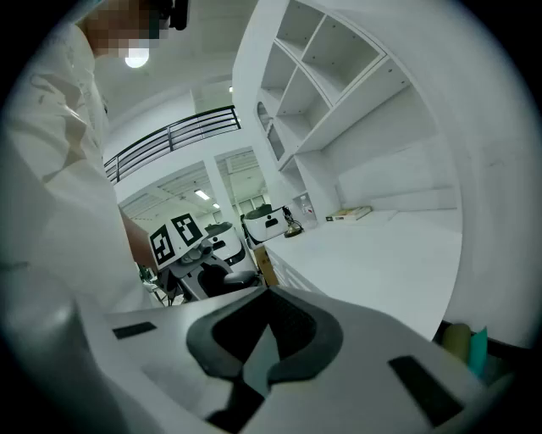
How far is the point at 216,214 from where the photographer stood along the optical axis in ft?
13.54

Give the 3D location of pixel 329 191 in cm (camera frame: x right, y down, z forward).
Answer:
(40.6, -18.2, 82.0)

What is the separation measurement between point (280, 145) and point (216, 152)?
1.96 metres

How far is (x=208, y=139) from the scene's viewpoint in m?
2.24

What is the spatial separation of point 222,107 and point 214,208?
2.99 m

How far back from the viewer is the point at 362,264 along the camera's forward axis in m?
0.29

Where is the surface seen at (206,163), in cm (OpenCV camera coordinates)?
(-126.0, -108.5, 224.1)

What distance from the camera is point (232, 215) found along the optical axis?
7.636 feet

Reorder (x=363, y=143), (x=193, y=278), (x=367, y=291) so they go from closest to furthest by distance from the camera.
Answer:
(x=193, y=278)
(x=367, y=291)
(x=363, y=143)

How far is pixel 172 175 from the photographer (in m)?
2.21

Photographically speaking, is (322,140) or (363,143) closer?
(363,143)

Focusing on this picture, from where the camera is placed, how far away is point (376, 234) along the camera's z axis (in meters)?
0.39

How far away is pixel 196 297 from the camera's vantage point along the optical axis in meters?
0.15

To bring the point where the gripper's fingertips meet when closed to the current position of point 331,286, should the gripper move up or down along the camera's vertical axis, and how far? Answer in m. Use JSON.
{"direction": "down", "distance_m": 0.112}

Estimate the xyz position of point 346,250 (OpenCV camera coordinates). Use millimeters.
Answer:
(261, 109, 393)

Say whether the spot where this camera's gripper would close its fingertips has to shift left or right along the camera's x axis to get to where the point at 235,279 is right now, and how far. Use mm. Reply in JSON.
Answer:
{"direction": "left", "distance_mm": 46}

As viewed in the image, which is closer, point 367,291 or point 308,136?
point 367,291

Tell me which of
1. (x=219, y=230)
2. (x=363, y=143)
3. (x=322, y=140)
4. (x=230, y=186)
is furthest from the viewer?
(x=230, y=186)

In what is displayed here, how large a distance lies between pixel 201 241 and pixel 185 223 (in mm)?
40

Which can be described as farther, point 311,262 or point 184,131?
point 184,131

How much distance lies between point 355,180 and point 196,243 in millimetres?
849

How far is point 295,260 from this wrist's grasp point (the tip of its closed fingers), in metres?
0.42

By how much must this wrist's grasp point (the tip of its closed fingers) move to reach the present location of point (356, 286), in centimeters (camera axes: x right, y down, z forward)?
(19.8, 9.8, 12.9)

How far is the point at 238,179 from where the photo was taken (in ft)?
11.38

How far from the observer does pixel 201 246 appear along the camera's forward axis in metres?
0.20

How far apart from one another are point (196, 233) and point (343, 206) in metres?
0.92

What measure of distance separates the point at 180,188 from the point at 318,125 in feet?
11.73
